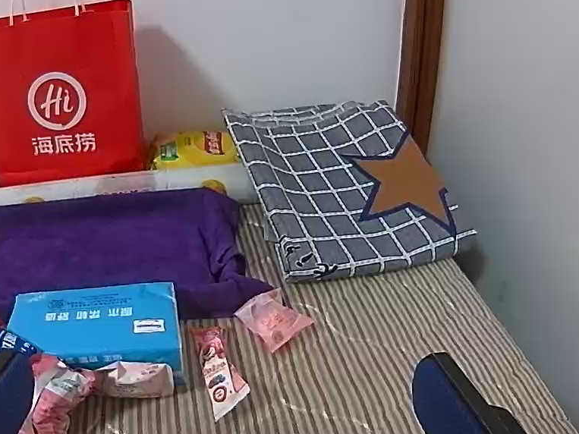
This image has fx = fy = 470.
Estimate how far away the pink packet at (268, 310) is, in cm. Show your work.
True size ≈ 5.7 cm
Opposite edges: (254, 296), (293, 337)
Apparent size = √((293 - 254)² + (337 - 296)²) = 57 px
Distance = focal length · true size / apparent size = 470 · 5.7 / 57 = 47.0 cm
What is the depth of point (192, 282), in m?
0.506
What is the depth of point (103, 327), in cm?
38.0
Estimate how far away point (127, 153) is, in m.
0.652
